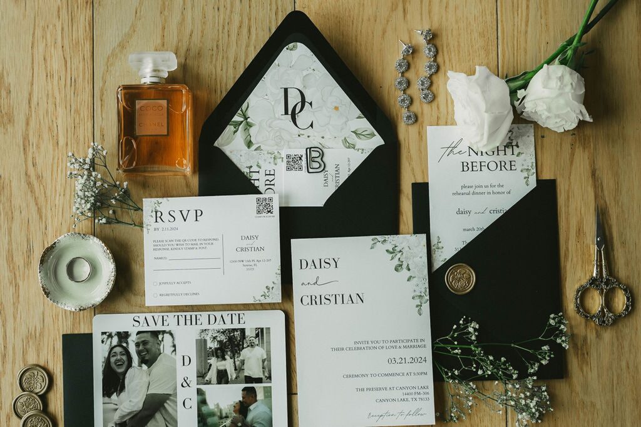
Prompt: 28 centimetres — is the black envelope near <352, 195> closer than that to the camera? (yes/no)
Response: No.

Prompt: How far away from the viewer does the perfume bottle sit (cm)? A rough figure will do. Digits only.
Response: 56

Prompt: What depth does the camera see the spot at pixel <591, 302> at (cm)? A rough figure will do. Digits only.
Response: 58

